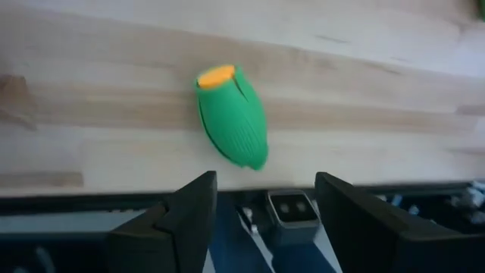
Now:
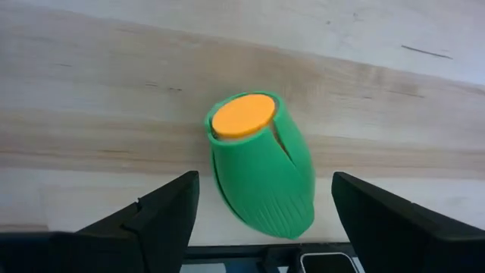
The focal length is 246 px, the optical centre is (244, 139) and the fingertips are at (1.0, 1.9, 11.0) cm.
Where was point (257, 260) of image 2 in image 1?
[235, 202]
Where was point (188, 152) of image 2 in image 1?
[181, 112]
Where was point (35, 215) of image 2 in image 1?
[74, 165]
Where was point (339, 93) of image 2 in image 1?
[280, 67]
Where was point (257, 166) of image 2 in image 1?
[226, 104]
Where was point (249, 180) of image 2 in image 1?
[222, 114]
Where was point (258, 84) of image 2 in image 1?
[225, 61]
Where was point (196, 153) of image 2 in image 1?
[187, 113]
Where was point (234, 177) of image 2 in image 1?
[213, 114]
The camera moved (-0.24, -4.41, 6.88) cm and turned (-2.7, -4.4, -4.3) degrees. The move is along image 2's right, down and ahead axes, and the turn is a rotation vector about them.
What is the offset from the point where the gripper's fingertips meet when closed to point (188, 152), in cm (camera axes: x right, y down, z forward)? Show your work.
In image 1: (181, 112)
Lens distortion: small
With the camera's turn undone = (181, 112) rotated by (2.7, 4.4, 4.3) degrees = (203, 97)
Shift in y = 97 − 152 = -55 px
Pixels from centre = 97 − 139 = -42 px
Depth = (focal length × move down − pixels from centre × move ahead) / shift = (246 × (-4.41) − (-42) × 6.88) / (-55) = (-1084.86 − (-288.96)) / (-55) = -795.9 / (-55) = 14.5 cm
Right of the camera = (x − centre x) × depth / focal length = (188 − 244) × 14.5 / 246 = -3.3 cm
Down from the camera = (y − centre y) × depth / focal length = (152 − 139) × 14.5 / 246 = 0.8 cm
From the fingertips = (right, down, depth) − fingertips = (-3.3, 0.8, 14.5) − (1.0, 1.9, 11.0) = (-4.3, -1.1, 3.5) cm
Would the fingertips close on that exact spot? no
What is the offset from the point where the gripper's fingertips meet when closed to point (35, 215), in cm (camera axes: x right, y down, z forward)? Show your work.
In image 1: (74, 165)
Lens distortion: small
With the camera's turn undone = (74, 165) rotated by (2.7, 4.4, 4.3) degrees = (100, 141)
Shift in y = 141 − 215 = -74 px
Pixels from centre = 141 − 139 = 2 px
Depth = (focal length × move down − pixels from centre × move ahead) / shift = (246 × (-4.41) − 2 × 6.88) / (-74) = (-1084.86 − 13.76) / (-74) = -1098.62 / (-74) = 14.8 cm
Right of the camera = (x − centre x) × depth / focal length = (35 − 244) × 14.8 / 246 = -12.6 cm
Down from the camera = (y − centre y) × depth / focal length = (215 − 139) × 14.8 / 246 = 4.6 cm
From the fingertips = (right, down, depth) − fingertips = (-12.6, 4.6, 14.8) − (1.0, 1.9, 11.0) = (-13.6, 2.7, 3.8) cm
Would the fingertips close on that exact spot? no
